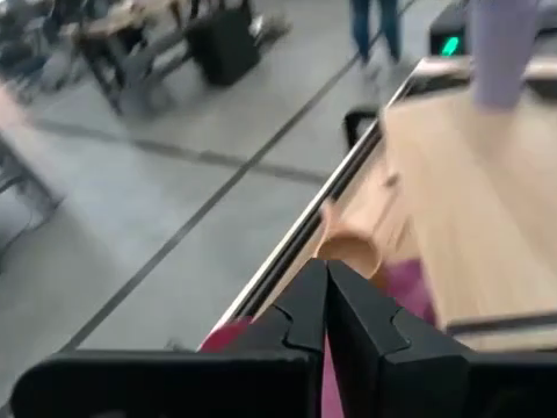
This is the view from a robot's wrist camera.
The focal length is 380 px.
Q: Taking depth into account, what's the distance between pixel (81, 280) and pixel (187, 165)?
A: 1.04 metres
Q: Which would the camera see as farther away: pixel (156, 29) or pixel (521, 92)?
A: Pixel (156, 29)
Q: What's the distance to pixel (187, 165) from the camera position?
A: 2.73 metres
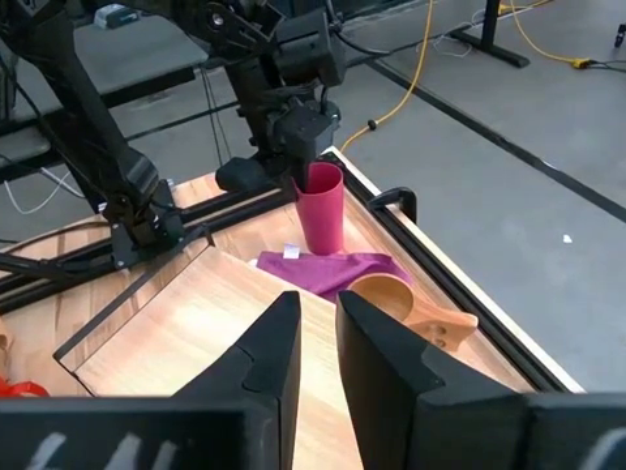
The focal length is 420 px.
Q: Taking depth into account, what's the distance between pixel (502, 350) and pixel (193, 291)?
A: 0.37 metres
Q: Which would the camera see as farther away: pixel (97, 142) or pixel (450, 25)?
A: Pixel (450, 25)
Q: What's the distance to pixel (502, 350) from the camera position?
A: 0.52 metres
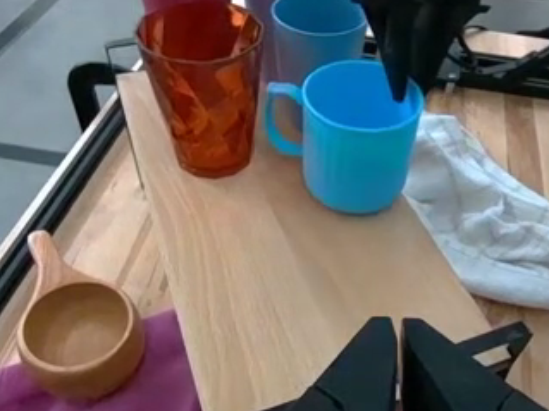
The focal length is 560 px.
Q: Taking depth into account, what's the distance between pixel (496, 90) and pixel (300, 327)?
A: 0.61 metres
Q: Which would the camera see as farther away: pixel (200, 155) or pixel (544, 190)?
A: Pixel (544, 190)
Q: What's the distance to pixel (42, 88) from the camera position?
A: 2.41 metres
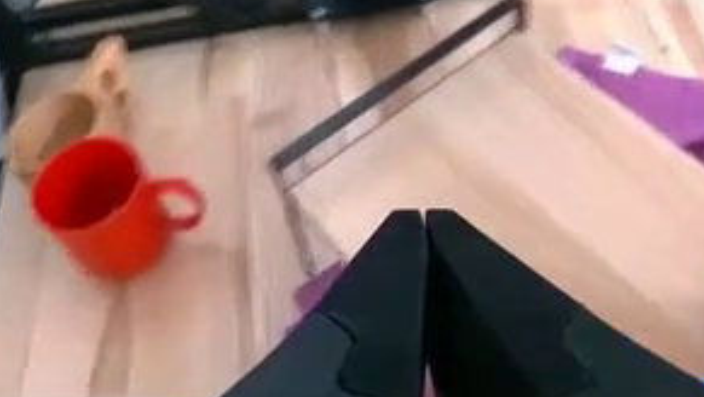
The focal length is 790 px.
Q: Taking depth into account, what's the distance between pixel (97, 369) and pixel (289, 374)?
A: 0.58 metres
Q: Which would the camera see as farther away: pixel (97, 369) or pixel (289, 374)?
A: Pixel (97, 369)
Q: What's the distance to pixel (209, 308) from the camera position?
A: 0.62 metres
